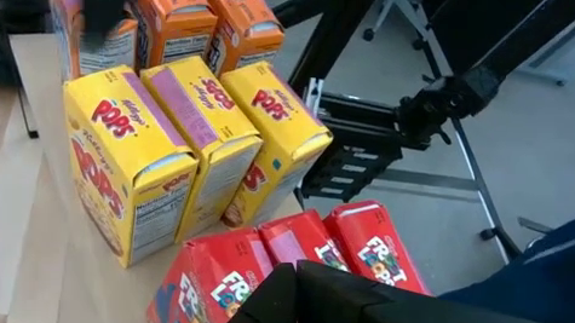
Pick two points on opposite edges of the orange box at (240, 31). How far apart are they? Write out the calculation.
True span ≈ 4.9 cm
Endpoints: (216, 33), (282, 30)
Span in the image = √((282 − 216)² + (33 − 30)²) = 66 px
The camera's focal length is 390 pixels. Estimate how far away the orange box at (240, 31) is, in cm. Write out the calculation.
Depth = focal length × true span / span in the image = 390 × 4.9 / 66 = 29.0 cm
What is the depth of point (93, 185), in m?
0.257
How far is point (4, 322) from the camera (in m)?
0.375
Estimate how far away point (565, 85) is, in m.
3.047
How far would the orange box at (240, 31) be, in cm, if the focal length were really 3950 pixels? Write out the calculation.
Depth = focal length × true span / span in the image = 3950 × 4.9 / 66 = 293.3 cm
